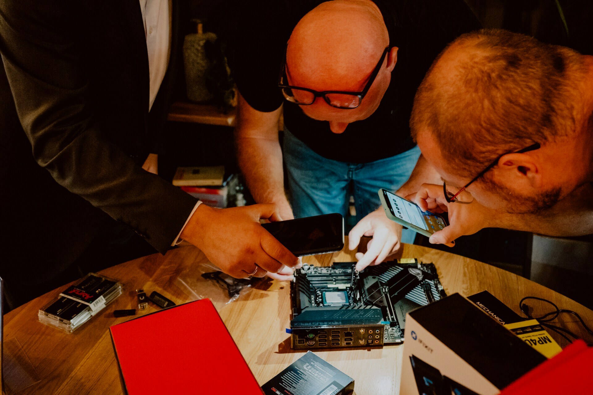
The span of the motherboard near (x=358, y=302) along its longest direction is 26 centimetres.
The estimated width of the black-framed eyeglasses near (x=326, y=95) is 15 centimetres.
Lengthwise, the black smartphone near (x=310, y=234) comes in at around 14 centimetres.
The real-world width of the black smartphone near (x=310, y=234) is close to 7 centimetres.
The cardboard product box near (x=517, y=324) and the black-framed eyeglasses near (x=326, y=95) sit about 47 centimetres from each other.
